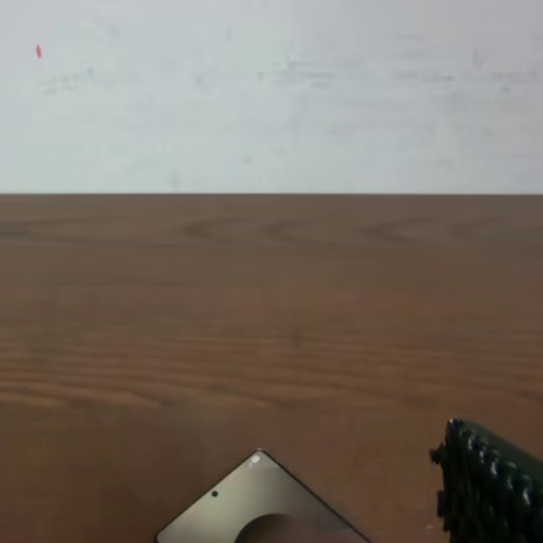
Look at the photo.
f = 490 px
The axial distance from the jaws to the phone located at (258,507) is 10 cm.
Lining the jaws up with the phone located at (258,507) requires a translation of 2 cm to the right and 15 cm down.
